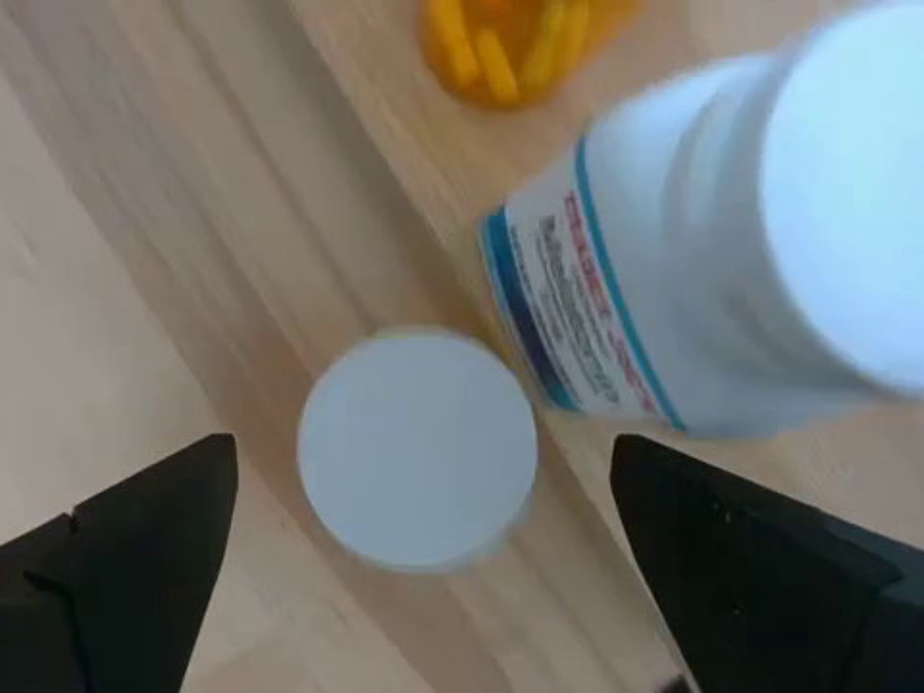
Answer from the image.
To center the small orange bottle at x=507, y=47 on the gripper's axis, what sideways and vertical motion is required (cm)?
It's 1.8cm right and 7.0cm up in the gripper's frame.
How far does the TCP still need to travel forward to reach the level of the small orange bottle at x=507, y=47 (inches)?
Roughly 2.1in ahead of the tips.
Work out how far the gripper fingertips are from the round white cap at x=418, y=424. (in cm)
Around 0.8cm to the round white cap at x=418, y=424.
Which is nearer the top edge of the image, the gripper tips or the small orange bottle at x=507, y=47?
The small orange bottle at x=507, y=47 is closer to the top edge than the gripper tips.
